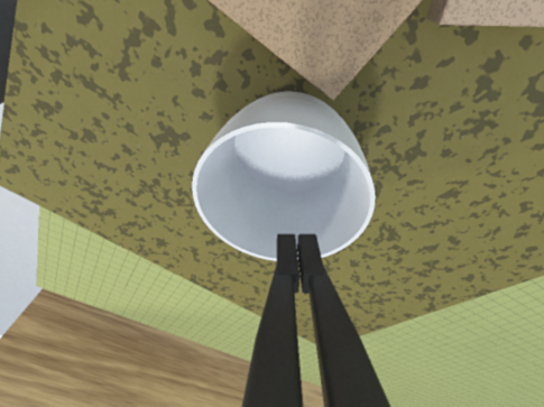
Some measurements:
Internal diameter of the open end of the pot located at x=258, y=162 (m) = 0.101
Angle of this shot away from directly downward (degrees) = 42
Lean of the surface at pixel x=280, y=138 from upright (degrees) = 90
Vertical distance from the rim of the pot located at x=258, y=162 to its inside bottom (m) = 0.065
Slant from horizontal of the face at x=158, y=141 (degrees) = 0
